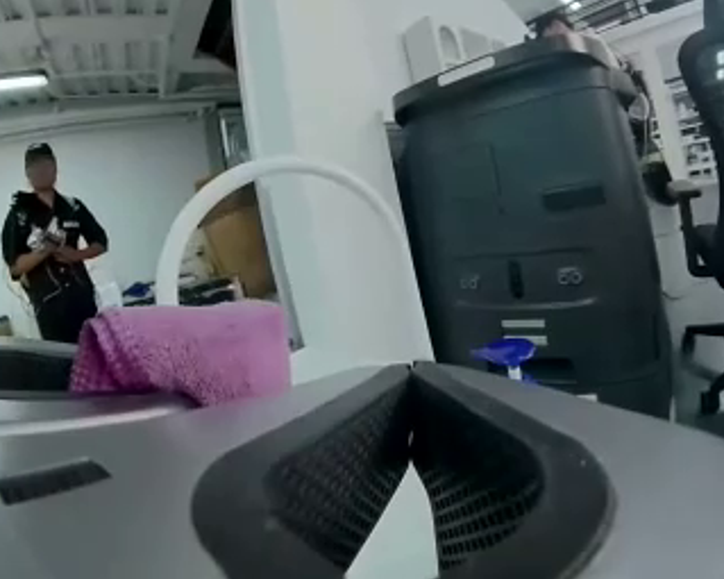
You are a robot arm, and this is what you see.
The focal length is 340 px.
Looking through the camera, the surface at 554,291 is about 66.3cm away.
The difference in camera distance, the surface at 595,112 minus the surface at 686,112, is -262.9cm.
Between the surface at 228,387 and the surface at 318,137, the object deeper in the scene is the surface at 318,137.
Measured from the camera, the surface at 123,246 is 329.2cm away.
